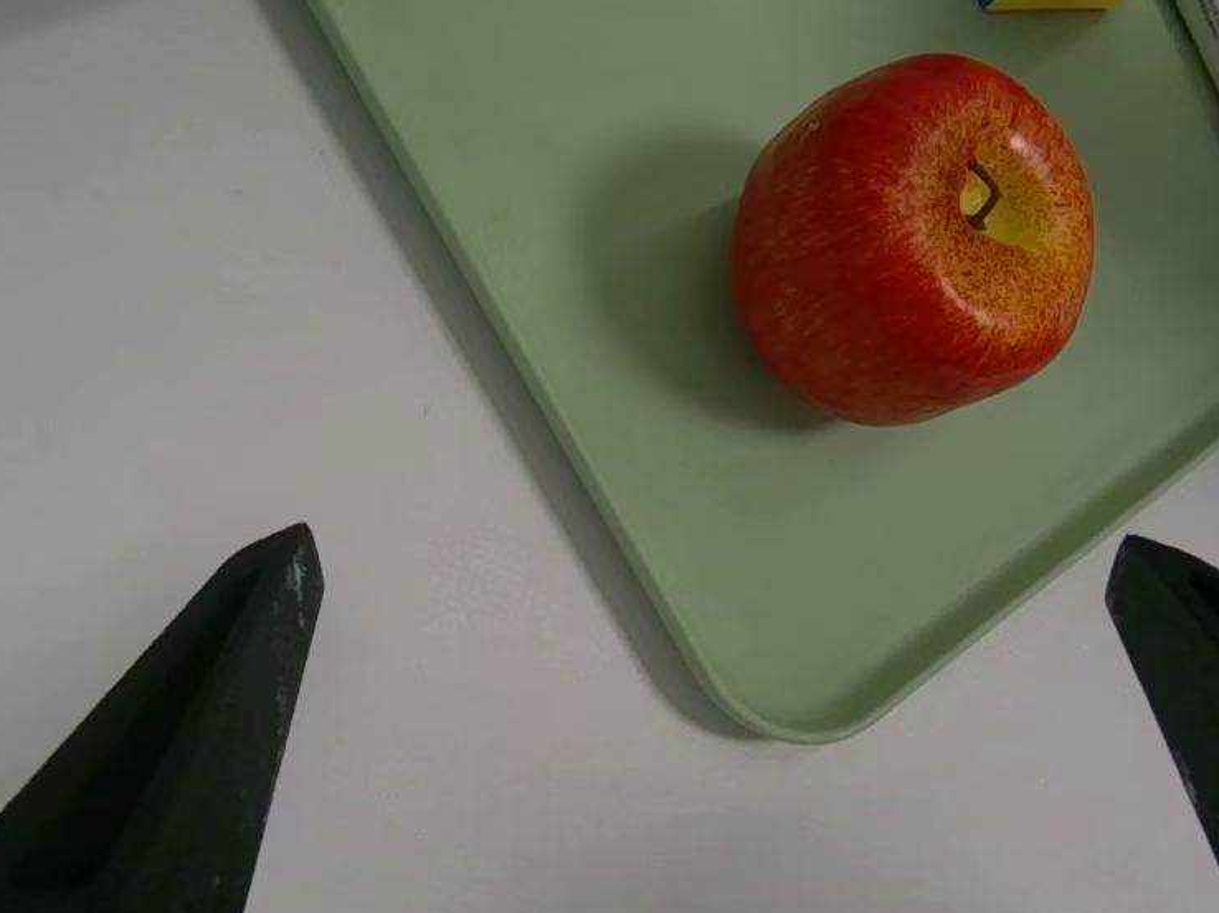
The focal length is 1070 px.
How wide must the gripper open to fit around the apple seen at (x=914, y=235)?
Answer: About 81 mm.
